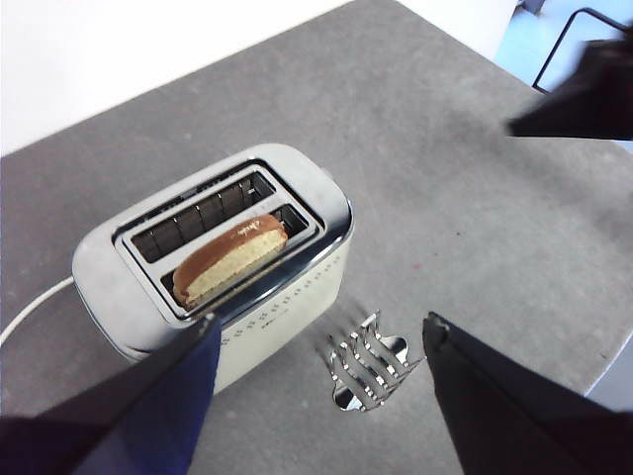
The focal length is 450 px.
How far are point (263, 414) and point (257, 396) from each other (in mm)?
21

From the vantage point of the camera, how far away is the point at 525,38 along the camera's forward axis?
2372mm

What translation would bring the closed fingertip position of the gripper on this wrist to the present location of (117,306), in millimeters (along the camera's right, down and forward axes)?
(-173, 30, 245)

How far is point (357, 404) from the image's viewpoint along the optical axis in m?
0.519

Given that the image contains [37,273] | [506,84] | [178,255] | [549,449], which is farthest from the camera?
[506,84]

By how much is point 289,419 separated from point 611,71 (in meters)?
0.445

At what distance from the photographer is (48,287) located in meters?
0.573

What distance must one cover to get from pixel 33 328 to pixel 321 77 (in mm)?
605

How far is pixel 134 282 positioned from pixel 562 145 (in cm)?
71.8

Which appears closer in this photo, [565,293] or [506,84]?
[565,293]

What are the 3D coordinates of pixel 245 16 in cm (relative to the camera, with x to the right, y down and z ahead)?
(-14.2, -40.3, 82.0)

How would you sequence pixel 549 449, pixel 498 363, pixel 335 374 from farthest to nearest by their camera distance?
pixel 335 374
pixel 498 363
pixel 549 449

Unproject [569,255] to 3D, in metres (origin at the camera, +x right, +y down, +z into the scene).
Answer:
(0.353, 0.026, 0.651)

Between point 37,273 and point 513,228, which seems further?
point 513,228

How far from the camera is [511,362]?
9.9 cm

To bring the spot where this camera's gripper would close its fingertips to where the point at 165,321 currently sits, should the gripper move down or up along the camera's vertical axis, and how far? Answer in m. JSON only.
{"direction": "down", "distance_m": 0.042}

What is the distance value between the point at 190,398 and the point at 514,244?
63.2 cm

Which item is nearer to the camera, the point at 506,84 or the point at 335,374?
the point at 335,374

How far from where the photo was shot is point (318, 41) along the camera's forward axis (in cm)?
89.1

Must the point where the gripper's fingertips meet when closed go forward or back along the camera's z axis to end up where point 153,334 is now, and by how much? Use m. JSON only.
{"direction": "forward", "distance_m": 0.234}

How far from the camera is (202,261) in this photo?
347mm

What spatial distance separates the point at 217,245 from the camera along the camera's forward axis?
351 millimetres

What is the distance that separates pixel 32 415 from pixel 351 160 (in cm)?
53.6

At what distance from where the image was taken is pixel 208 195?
44.8 centimetres

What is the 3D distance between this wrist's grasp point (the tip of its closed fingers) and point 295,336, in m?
0.438

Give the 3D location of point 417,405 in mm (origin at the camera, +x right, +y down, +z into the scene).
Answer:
(109, 195, 524)

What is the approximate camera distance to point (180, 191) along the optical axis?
0.445m
